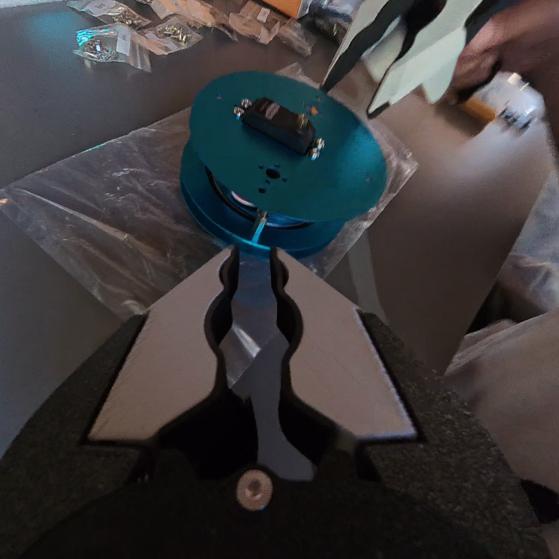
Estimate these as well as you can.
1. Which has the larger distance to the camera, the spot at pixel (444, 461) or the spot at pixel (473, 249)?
The spot at pixel (473, 249) is farther.
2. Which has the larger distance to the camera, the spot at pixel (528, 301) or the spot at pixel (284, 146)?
The spot at pixel (528, 301) is farther.
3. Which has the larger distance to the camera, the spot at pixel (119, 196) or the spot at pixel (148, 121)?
The spot at pixel (148, 121) is farther.
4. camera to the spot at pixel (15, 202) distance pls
Close to 17.6 cm.
